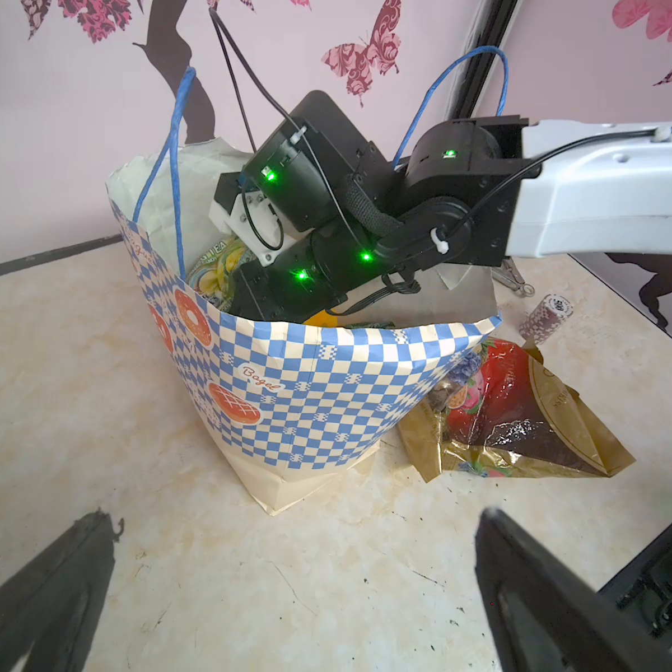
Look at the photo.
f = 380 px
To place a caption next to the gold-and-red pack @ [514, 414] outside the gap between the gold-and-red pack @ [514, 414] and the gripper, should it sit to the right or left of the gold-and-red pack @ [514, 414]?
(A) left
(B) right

B

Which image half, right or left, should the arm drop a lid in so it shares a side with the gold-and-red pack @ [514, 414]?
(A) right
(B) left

A

